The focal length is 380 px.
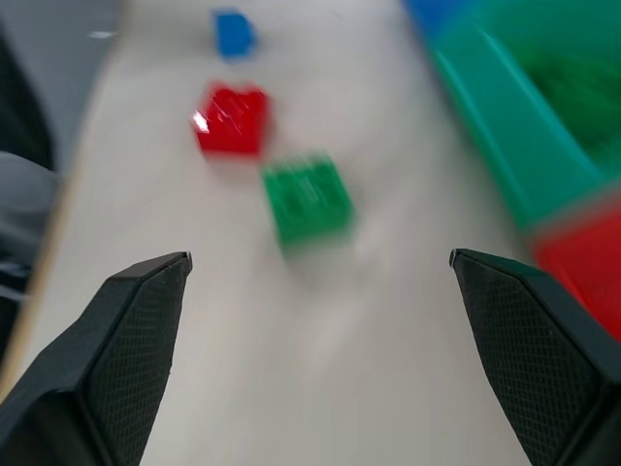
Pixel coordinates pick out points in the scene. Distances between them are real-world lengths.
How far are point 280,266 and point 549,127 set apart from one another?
4.72 inches

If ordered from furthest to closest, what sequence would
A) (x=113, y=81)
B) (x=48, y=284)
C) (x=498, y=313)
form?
1. (x=113, y=81)
2. (x=48, y=284)
3. (x=498, y=313)

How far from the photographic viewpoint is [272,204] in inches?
6.36

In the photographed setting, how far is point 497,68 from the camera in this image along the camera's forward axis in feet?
0.541

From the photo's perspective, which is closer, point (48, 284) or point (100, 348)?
point (100, 348)

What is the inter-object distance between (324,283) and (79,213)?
0.123m

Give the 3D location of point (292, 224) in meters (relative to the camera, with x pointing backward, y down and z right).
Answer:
(-0.156, -0.003, -0.005)

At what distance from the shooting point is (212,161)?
8.03 inches

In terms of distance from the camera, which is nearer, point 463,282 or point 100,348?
point 100,348

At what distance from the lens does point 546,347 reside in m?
0.065

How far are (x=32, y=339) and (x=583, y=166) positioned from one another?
21.0 centimetres

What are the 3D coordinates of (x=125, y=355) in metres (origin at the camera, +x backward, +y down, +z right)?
(-0.064, 0.021, -0.030)

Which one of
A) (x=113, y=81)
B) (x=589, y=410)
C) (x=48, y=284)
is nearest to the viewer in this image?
(x=589, y=410)

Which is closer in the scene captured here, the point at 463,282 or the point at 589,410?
the point at 589,410

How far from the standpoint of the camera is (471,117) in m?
0.172

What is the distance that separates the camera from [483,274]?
3.42 inches

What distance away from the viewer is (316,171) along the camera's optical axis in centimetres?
17.0

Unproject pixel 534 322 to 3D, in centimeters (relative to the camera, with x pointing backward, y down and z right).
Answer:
(-6.8, 1.6, 4.1)

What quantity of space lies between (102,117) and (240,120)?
3.47 inches

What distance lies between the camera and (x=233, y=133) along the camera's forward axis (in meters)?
0.189

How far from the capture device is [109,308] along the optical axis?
6.6 cm

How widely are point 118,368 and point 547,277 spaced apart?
0.262ft

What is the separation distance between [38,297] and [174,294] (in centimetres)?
10.9
